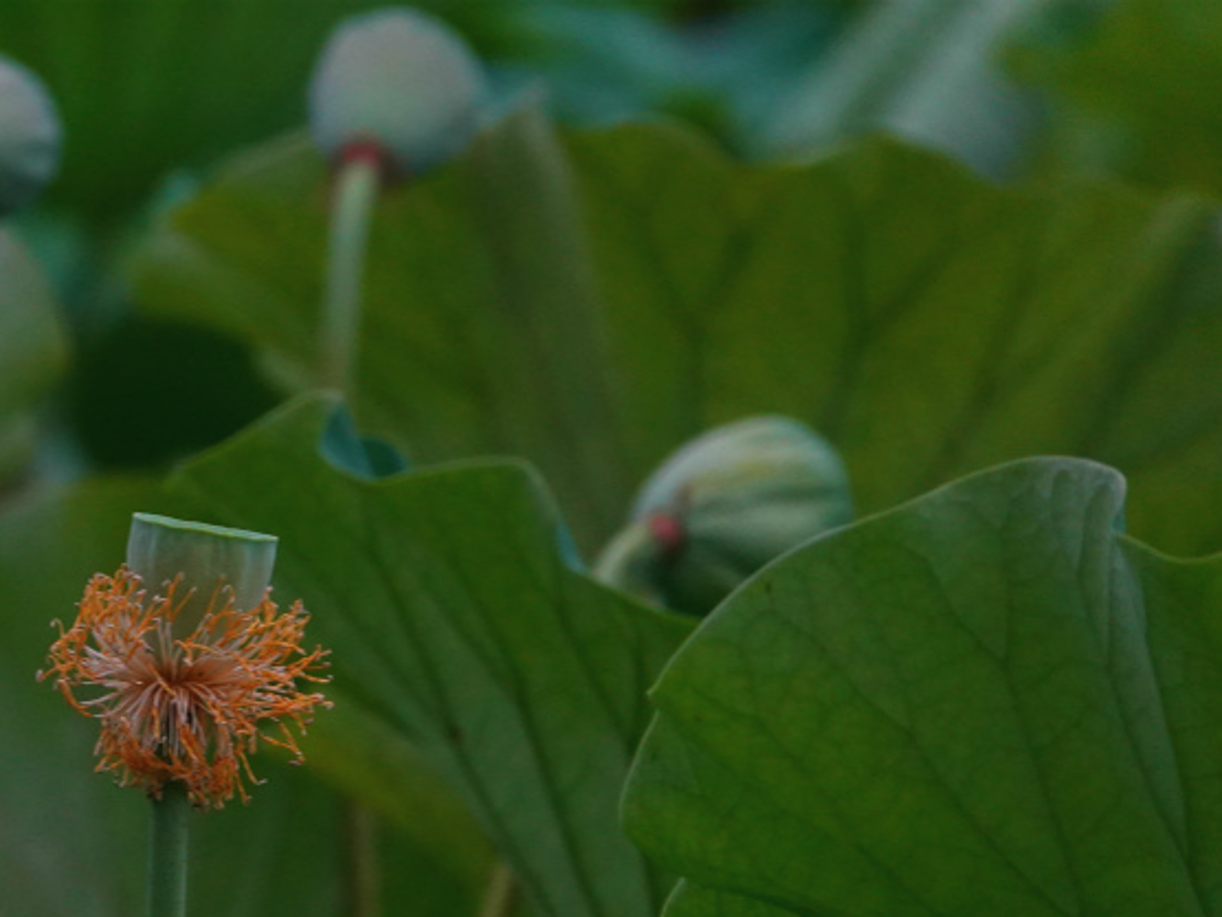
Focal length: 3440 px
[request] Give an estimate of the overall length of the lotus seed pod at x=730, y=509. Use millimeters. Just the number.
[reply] 86
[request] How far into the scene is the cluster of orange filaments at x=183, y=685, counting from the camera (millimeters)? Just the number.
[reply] 863
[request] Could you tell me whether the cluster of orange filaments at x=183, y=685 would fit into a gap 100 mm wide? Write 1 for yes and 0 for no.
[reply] 1
